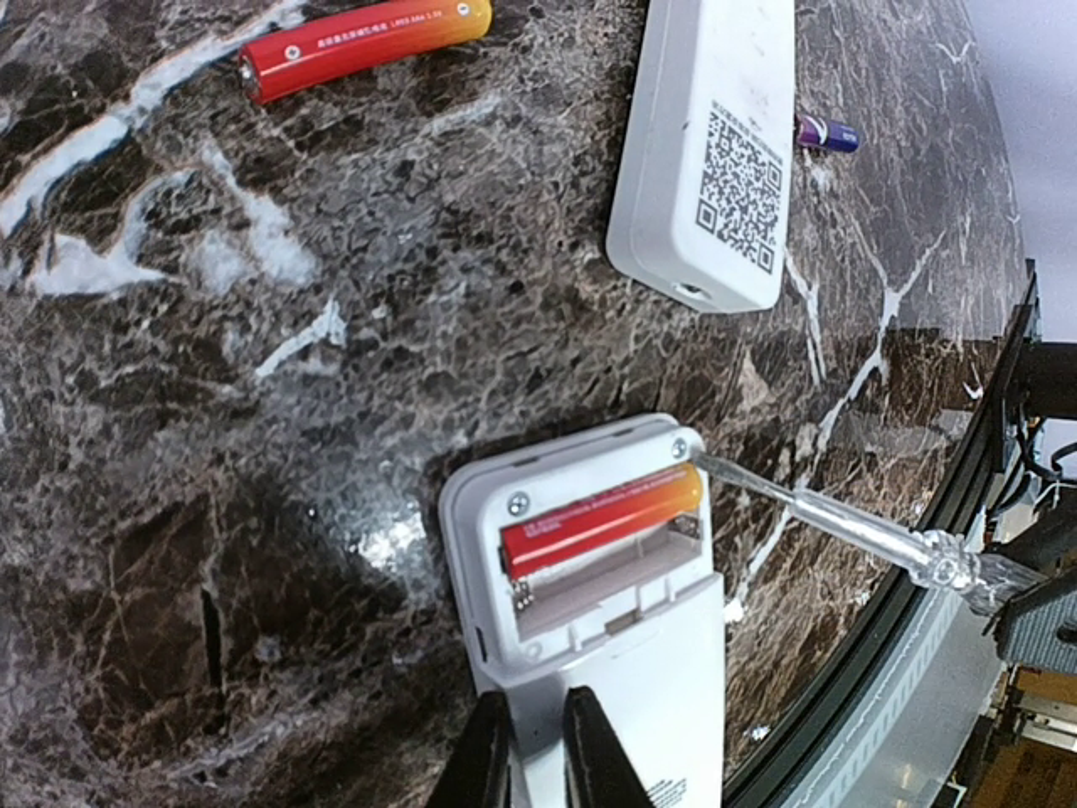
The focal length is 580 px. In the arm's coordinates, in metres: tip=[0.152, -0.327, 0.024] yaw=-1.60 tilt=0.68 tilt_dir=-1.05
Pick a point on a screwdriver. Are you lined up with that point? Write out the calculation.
Screwdriver: at (936, 559)
Spot straight below the gripper: (537, 712)
Offset right in the picture ≈ 0.074 m
Offset up in the picture ≈ 0.020 m
Picture right, in the arm's axes = (cos(yaw), sin(yaw)) = (cos(-1.60), sin(-1.60)) = (-0.029, -1.000)
Picture up, in the arm's axes = (-sin(yaw), cos(yaw)) = (1.000, -0.029)
Move = offset right × picture right + offset up × picture up = 0.074 × (-0.029, -1.000) + 0.020 × (1.000, -0.029) = (0.018, -0.075) m
Target = tip + move = (0.152, -0.327) + (0.018, -0.075) = (0.170, -0.402) m
Distance to move = √(0.018² + (-0.075)²) = 0.077 m
Lined up (within 0.02 m)? 0.077 ≥ 0.02, so no
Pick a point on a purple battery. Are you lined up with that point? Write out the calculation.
Purple battery: at (817, 133)
Spot straight below the gripper: (537, 712)
Offset right in the picture ≈ 0.103 m
Offset up in the picture ≈ 0.127 m
Picture right, in the arm's axes = (cos(yaw), sin(yaw)) = (cos(-1.60), sin(-1.60)) = (-0.029, -1.000)
Picture up, in the arm's axes = (-sin(yaw), cos(yaw)) = (1.000, -0.029)
Move = offset right × picture right + offset up × picture up = 0.103 × (-0.029, -1.000) + 0.127 × (1.000, -0.029) = (0.124, -0.107) m
Target = tip + move = (0.152, -0.327) + (0.124, -0.107) = (0.276, -0.434) m
Distance to move = √(0.124² + (-0.107)²) = 0.164 m
Lined up (within 0.02 m)? 0.164 ≥ 0.02, so no
